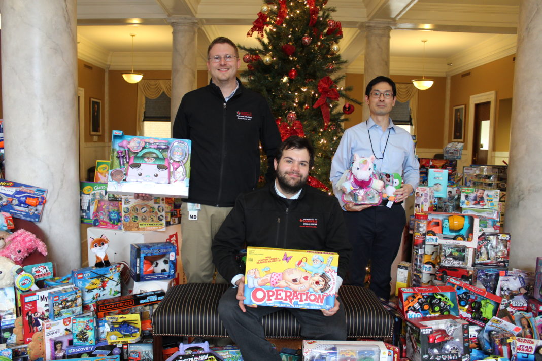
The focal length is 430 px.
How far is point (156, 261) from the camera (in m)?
3.123
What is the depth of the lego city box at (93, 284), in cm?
280.1
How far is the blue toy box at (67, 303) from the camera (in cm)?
252.7
